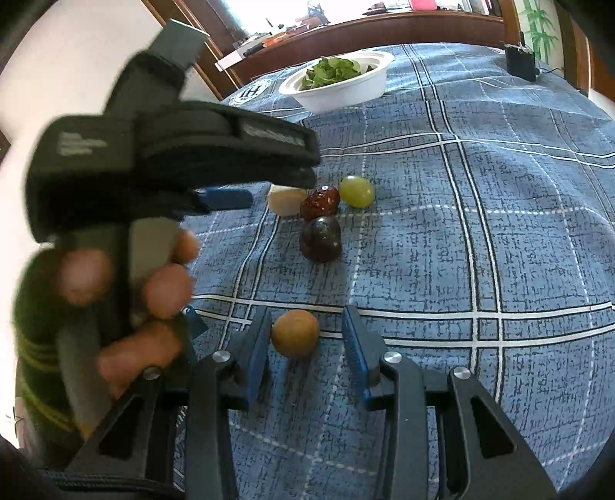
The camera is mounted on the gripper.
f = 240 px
the green fruit at x=357, y=193/the brown round fruit at x=295, y=332 closer to camera	brown round fruit
